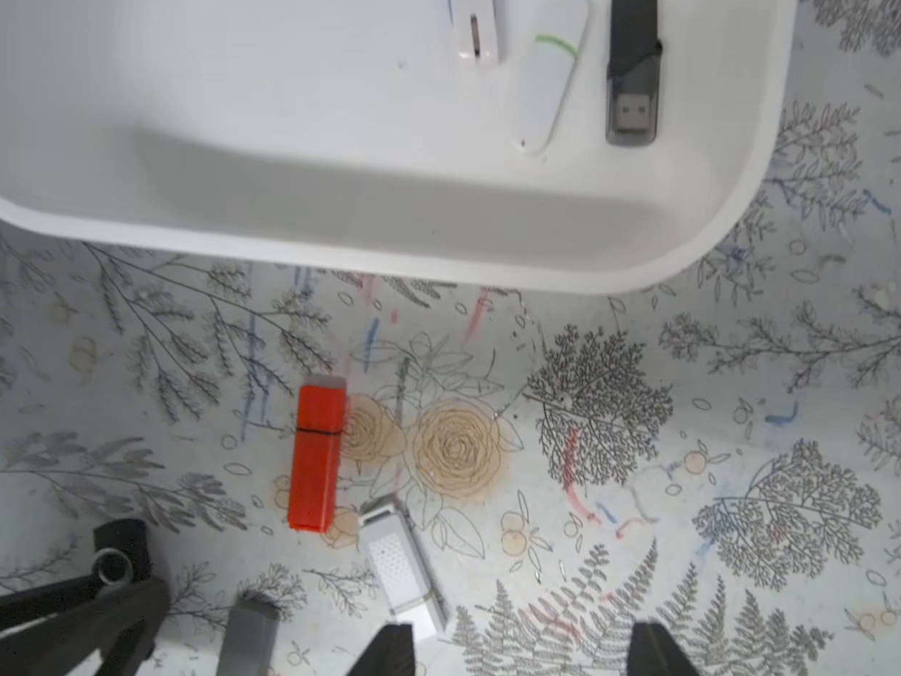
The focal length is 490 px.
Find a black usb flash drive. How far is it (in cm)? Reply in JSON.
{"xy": [635, 46], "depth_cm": 18.5}
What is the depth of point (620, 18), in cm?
18.4
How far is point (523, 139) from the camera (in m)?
0.19
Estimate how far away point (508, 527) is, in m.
0.20
